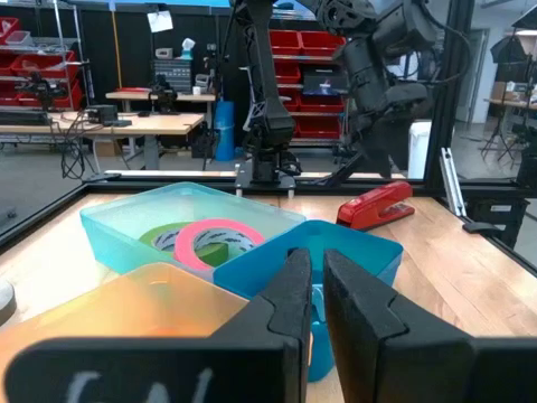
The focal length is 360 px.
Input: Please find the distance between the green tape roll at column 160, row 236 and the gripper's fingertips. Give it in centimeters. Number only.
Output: 43.9
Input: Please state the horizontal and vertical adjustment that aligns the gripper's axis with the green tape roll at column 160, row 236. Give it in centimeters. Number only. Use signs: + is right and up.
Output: -18.7, -15.9
